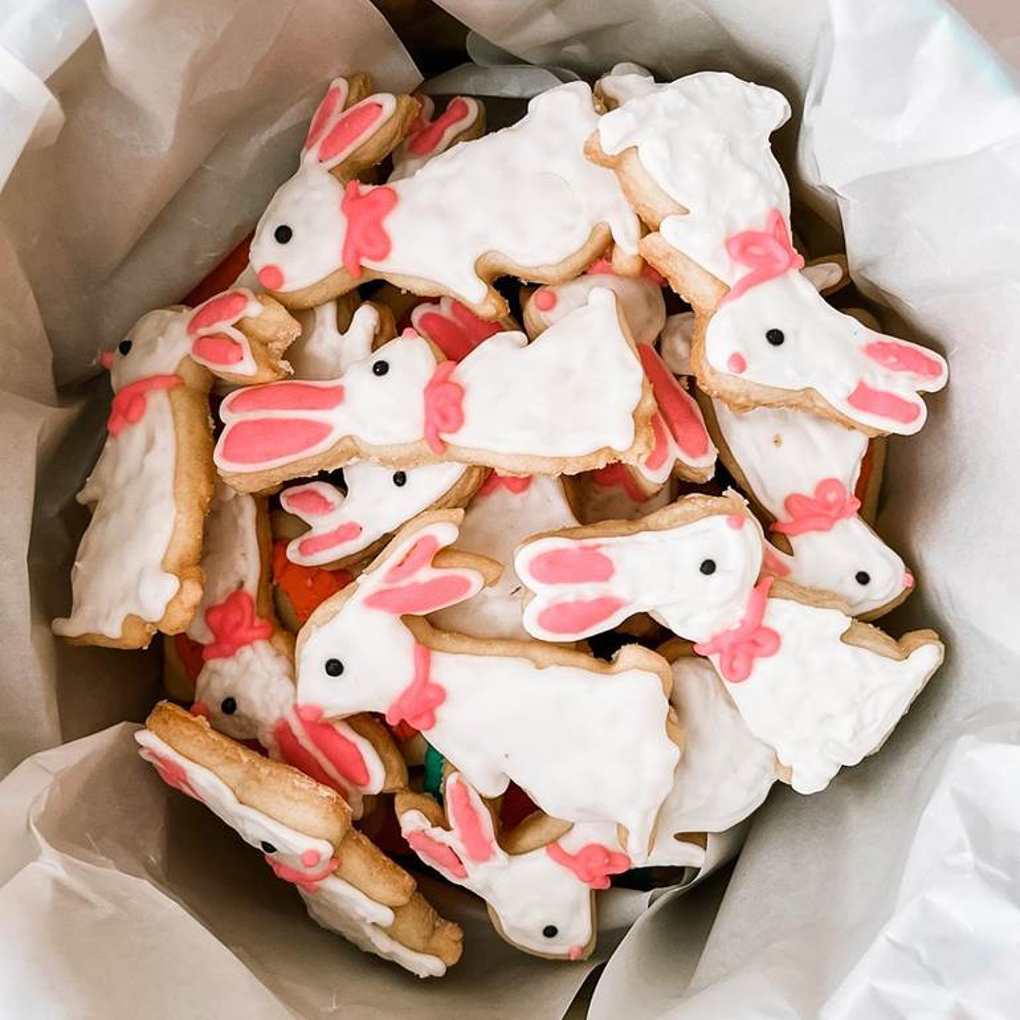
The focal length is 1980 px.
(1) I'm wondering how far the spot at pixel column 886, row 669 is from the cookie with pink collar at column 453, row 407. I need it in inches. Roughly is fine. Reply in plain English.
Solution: Roughly 4 inches.
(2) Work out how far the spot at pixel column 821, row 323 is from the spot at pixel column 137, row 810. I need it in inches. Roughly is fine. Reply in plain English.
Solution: My estimate is 7 inches.
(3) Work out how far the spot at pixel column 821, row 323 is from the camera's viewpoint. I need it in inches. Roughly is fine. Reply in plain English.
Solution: Around 15 inches.
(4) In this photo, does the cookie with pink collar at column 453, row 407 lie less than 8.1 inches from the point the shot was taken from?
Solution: no
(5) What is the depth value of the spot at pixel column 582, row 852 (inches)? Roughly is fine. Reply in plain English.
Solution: Roughly 16 inches from the viewpoint.
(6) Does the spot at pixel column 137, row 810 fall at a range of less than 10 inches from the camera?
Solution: no
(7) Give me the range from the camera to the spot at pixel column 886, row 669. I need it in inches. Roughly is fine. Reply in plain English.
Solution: Looks like 15 inches.
